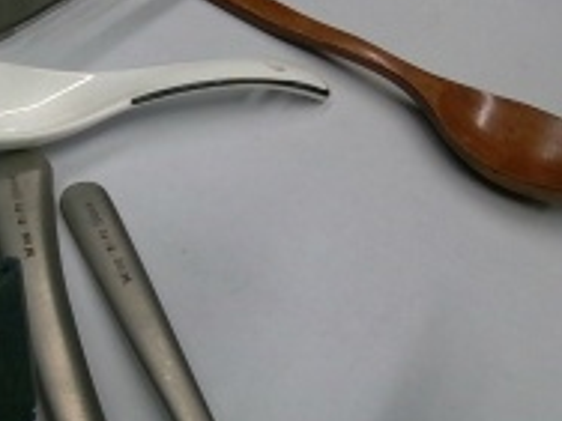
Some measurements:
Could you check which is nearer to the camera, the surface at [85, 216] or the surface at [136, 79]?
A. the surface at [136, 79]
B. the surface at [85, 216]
B
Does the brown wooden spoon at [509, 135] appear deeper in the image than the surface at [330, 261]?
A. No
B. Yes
B
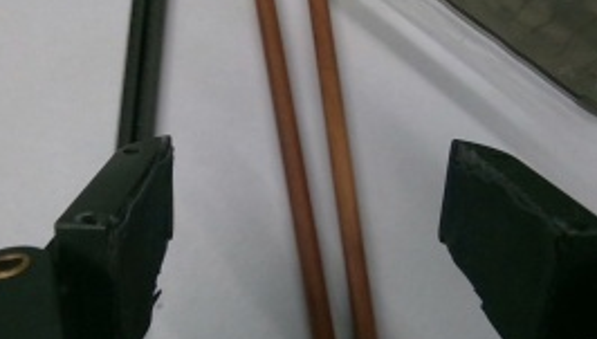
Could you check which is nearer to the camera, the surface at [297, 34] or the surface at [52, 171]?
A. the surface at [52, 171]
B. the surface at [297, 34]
A
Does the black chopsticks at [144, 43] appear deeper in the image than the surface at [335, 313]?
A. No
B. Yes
B
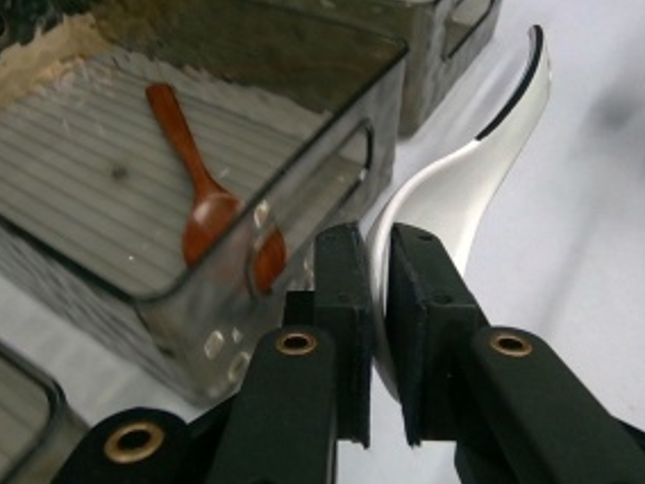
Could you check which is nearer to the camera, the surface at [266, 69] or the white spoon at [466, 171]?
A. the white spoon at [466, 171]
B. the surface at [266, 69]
A
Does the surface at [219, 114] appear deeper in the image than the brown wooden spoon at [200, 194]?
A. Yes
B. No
A
